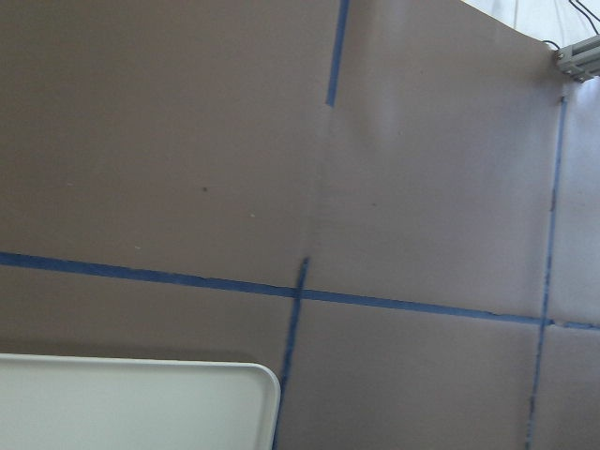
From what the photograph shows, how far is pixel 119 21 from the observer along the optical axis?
1.266 ft

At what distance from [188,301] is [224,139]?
6.23 inches

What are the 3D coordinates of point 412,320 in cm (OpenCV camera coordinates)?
(13.3, 10.9, 51.5)

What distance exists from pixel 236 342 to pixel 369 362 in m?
0.159

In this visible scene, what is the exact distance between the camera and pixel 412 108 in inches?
20.71

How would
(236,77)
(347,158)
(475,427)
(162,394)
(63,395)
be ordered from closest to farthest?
(63,395) < (162,394) < (236,77) < (347,158) < (475,427)

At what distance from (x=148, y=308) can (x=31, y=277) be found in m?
0.095

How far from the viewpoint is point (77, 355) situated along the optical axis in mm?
361

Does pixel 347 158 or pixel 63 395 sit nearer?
pixel 63 395

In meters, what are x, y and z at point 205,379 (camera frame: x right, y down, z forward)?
(-0.088, 0.141, 0.404)

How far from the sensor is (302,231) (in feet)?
1.496

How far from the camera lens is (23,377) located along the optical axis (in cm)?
34.3

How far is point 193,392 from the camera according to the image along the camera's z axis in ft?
1.309

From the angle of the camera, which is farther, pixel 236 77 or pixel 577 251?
pixel 577 251

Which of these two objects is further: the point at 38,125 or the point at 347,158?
the point at 347,158

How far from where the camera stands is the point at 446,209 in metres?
0.544

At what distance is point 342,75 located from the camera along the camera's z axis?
1.590 ft

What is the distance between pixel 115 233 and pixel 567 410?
660mm

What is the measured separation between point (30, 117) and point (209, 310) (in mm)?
222

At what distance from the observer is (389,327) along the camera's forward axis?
500 millimetres

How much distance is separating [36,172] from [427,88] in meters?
0.432

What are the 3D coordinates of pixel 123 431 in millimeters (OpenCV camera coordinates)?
(-152, 175, 372)

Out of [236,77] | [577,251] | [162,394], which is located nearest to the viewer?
[162,394]
